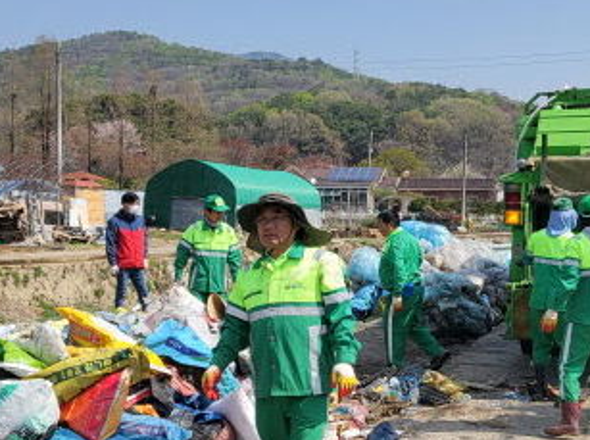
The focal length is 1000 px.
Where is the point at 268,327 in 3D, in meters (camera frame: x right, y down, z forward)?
(-0.12, 0.50, 4.62)

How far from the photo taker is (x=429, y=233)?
1838cm

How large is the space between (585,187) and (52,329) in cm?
522

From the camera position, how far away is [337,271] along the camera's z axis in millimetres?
4737

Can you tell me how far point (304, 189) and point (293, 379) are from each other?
30795 millimetres

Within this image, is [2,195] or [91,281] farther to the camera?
[2,195]

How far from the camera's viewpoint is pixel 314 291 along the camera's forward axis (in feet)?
15.3

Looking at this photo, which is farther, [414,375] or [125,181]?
[125,181]

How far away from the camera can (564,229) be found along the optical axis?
25.9 feet

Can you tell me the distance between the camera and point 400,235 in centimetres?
947

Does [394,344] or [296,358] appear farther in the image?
[394,344]

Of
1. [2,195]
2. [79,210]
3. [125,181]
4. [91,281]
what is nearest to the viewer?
[91,281]

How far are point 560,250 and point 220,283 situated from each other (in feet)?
12.0

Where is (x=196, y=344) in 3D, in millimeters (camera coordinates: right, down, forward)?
(-693, 889, 7058)

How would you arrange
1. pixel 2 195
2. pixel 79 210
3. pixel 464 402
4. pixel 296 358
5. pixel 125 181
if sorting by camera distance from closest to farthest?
pixel 296 358, pixel 464 402, pixel 2 195, pixel 79 210, pixel 125 181

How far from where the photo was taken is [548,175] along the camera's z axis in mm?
9259

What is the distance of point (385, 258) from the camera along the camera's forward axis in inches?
373

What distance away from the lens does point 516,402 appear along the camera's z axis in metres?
8.33

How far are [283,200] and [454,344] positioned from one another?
7498 mm

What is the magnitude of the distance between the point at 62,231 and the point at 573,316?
28672 millimetres

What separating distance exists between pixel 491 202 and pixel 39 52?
95.5 ft

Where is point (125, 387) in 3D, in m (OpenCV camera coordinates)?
(-0.91, 0.90, 5.37)

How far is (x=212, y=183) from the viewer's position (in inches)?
1313
